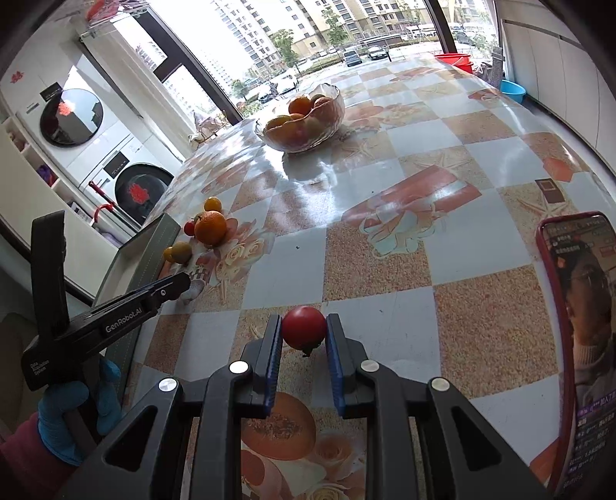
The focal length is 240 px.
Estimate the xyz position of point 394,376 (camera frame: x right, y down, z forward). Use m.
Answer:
(0.031, 0.038, 0.068)

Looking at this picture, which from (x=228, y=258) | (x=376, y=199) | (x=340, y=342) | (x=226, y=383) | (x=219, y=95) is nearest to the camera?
(x=226, y=383)

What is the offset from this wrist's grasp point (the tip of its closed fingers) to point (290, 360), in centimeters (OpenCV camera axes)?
(-0.8, 2.1, 0.2)

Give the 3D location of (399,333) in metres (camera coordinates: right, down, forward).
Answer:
(0.050, 0.036, 0.110)

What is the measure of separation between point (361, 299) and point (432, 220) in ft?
0.23

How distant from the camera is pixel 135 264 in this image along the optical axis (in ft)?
1.21

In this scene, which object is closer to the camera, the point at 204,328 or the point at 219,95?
the point at 204,328

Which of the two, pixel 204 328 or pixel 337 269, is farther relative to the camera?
pixel 204 328

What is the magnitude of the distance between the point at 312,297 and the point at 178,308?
5.99 inches

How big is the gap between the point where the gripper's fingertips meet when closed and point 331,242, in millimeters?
66

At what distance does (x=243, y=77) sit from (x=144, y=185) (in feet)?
8.04

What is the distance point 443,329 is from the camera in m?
0.10

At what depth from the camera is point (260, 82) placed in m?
2.47

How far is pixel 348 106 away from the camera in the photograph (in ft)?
1.00

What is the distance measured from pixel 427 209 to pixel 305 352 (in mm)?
120

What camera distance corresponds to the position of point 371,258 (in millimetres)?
144

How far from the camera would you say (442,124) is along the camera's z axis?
0.596ft

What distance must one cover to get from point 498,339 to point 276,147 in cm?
29.3

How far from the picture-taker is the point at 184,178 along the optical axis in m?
0.52

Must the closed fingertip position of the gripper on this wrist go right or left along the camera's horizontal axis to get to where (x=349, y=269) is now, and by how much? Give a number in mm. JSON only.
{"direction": "right", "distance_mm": 29}

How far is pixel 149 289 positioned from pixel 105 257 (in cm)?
97.5

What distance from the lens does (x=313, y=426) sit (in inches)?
4.00

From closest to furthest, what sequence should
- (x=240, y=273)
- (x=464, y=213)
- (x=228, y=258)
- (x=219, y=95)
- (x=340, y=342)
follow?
1. (x=340, y=342)
2. (x=464, y=213)
3. (x=240, y=273)
4. (x=228, y=258)
5. (x=219, y=95)

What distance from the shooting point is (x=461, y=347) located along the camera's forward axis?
0.294 feet

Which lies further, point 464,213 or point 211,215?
point 211,215

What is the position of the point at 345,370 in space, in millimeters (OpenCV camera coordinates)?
(15, 37, 74)

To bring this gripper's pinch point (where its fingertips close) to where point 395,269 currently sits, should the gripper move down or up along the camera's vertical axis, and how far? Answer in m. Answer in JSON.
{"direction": "up", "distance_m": 0.033}
